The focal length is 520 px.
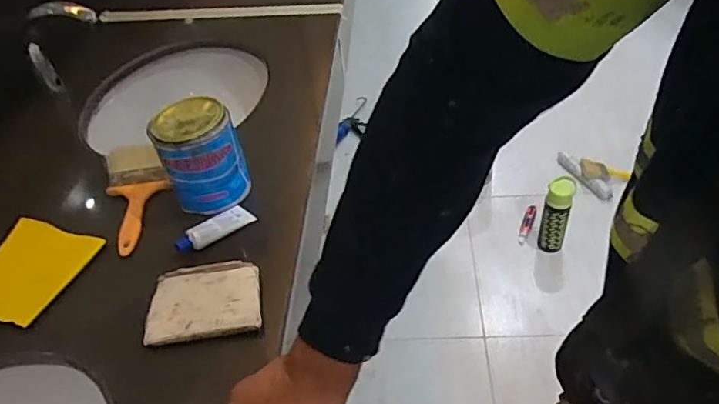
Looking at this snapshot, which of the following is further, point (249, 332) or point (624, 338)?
point (249, 332)

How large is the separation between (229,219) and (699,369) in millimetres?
593

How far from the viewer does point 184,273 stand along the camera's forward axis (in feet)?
2.161

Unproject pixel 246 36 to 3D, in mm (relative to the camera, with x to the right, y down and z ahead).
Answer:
(-262, -390, 1260)

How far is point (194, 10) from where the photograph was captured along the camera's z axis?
4.292 ft

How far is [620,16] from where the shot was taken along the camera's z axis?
25.3cm

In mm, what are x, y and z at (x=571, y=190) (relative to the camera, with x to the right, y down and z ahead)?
(661, -35, 1569)

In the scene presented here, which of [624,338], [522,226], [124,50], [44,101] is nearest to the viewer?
[624,338]

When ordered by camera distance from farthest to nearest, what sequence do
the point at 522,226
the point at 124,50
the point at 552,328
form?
1. the point at 522,226
2. the point at 552,328
3. the point at 124,50

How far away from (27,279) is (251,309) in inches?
12.08

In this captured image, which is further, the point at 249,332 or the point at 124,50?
the point at 124,50

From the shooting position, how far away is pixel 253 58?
1.228 meters

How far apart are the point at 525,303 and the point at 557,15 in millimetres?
1435

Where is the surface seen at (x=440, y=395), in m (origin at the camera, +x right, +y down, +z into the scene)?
(0.223, 0.531, 1.386)

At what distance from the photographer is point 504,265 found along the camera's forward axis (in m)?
1.786

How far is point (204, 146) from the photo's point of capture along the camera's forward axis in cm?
69.5

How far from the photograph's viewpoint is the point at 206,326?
0.602 metres

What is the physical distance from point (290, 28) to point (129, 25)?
0.385 meters

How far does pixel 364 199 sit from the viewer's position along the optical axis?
0.357m

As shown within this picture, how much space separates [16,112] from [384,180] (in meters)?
0.994

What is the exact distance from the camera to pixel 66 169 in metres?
1.098

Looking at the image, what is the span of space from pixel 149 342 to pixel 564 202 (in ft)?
4.347

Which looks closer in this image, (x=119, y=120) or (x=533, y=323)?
(x=119, y=120)
